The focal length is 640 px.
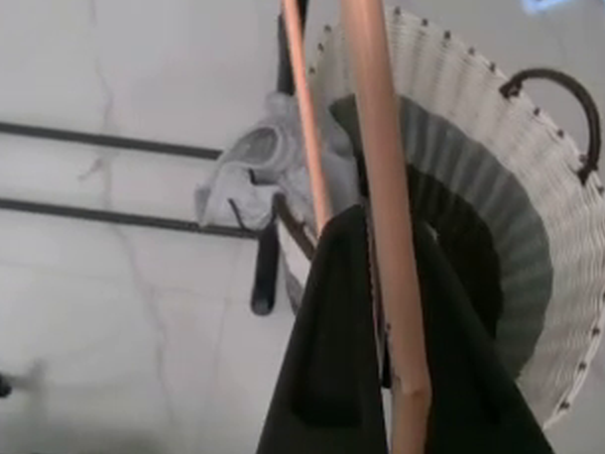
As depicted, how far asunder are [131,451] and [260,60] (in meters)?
0.749

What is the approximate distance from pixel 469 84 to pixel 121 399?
718 mm

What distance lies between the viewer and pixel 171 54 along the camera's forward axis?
1252 millimetres

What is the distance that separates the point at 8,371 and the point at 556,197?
871 mm

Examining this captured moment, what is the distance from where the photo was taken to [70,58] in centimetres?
123.3

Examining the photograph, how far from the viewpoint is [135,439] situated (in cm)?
102.1

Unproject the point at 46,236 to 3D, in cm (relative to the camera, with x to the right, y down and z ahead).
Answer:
(-44.2, 1.7, 111.6)

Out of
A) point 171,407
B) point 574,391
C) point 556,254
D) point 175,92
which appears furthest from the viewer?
point 175,92

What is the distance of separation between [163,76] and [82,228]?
13.08 inches

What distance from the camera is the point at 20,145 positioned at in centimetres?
116.7

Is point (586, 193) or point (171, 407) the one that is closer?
point (586, 193)

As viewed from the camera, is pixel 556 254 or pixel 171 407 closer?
pixel 556 254

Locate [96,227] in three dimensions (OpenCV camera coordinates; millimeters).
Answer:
(-360, 0, 1129)

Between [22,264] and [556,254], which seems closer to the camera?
[556,254]

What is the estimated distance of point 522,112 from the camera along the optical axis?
0.749 meters

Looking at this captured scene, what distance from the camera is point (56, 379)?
104.1cm

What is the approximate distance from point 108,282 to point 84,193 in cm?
17.1

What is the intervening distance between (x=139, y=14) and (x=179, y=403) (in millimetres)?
751

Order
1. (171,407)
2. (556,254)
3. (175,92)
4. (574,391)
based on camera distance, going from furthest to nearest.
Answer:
(175,92), (171,407), (556,254), (574,391)

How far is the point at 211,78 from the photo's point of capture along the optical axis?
124.2 centimetres

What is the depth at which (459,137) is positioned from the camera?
0.893 metres

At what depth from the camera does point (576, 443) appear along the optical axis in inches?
42.07

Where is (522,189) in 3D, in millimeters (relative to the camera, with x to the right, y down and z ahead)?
(289, -50, 842)
